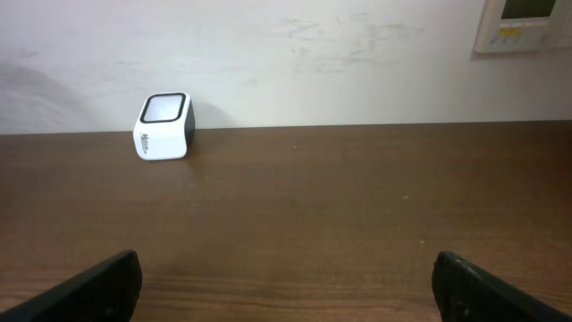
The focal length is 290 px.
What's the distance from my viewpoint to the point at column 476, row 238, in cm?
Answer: 32.6 cm.
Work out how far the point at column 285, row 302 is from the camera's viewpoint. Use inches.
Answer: 10.5 in.
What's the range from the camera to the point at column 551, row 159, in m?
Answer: 0.469 m.
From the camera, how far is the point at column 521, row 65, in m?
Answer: 0.552 m.
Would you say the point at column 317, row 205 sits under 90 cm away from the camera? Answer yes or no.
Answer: Yes.
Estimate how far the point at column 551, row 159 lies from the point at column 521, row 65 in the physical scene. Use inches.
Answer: 7.9 in.
